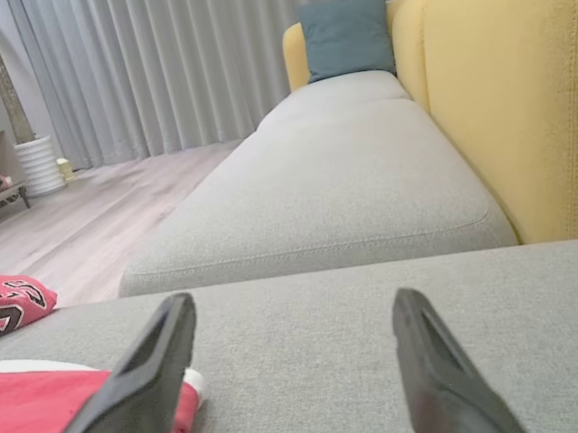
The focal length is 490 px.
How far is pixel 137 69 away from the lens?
12.606 ft

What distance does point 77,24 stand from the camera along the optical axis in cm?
380.0

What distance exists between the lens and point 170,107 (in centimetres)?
390.7

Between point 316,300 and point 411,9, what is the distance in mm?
1700

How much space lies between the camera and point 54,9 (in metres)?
3.786

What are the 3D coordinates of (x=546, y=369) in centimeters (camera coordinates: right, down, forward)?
(14.0, 8.4, 26.0)

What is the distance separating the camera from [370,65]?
2.622m

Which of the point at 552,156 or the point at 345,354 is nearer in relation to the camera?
the point at 345,354

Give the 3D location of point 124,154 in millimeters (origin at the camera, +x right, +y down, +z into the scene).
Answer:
(-1346, -501, 4089)

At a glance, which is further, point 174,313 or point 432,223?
point 432,223

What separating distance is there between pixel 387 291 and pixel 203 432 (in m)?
0.185

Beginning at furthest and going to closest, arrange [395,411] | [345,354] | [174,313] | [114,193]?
[114,193] → [345,354] → [395,411] → [174,313]

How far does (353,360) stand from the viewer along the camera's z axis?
30.2cm

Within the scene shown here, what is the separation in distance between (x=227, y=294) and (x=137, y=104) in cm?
377.9

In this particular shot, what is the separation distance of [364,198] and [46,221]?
2.395 meters

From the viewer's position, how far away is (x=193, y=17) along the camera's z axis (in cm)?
366.7

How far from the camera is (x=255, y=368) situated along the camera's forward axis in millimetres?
316

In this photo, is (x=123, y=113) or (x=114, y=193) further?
(x=123, y=113)

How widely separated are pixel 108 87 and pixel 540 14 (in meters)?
3.865

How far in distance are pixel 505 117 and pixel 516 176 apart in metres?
0.084

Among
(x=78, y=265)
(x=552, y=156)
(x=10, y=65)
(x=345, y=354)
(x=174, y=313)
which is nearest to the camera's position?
(x=174, y=313)

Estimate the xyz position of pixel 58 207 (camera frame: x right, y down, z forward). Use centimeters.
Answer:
(-136.4, -5.2, 292.0)

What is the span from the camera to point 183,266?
2.193 ft
